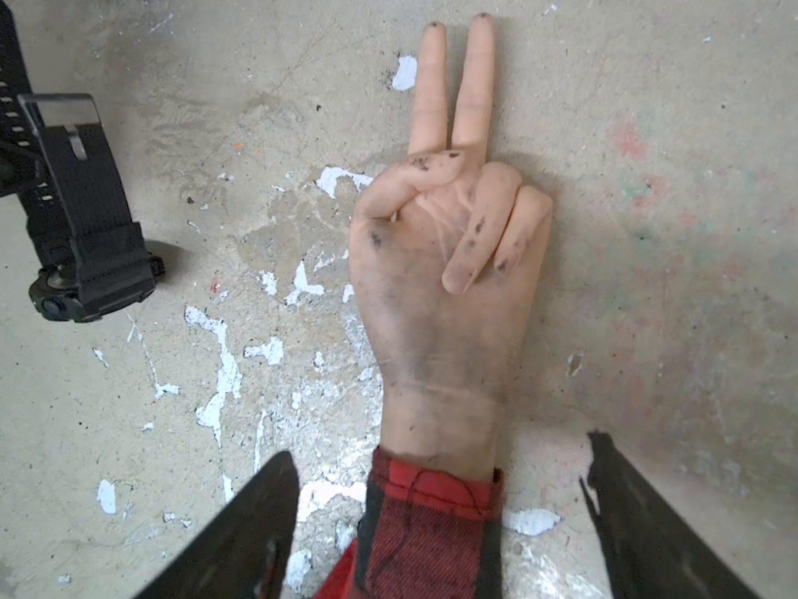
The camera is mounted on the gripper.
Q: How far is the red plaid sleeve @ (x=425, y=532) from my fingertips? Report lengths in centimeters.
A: 5.4 centimeters from the fingertips.
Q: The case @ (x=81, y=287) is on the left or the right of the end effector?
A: That's left.
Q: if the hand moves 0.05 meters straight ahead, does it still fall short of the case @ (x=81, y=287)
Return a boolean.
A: true
